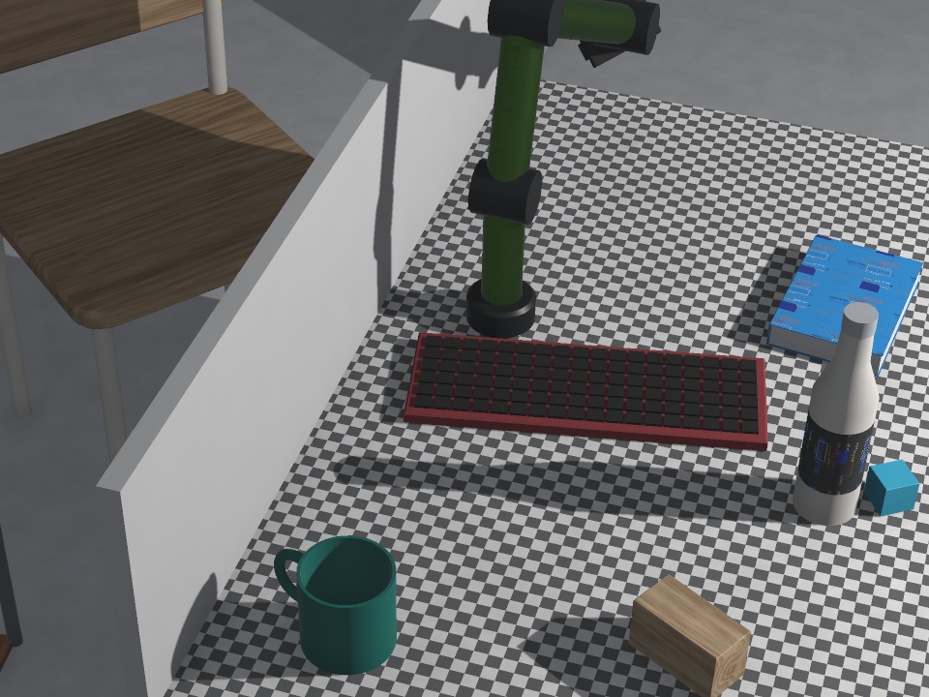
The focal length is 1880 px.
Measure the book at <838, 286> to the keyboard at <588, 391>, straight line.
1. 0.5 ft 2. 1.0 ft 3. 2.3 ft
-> 2
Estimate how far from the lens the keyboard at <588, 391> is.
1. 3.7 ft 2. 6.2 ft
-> 2
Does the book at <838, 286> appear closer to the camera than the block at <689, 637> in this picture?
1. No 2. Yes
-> 1
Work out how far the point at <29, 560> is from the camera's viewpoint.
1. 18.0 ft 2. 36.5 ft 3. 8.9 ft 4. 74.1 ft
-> 3
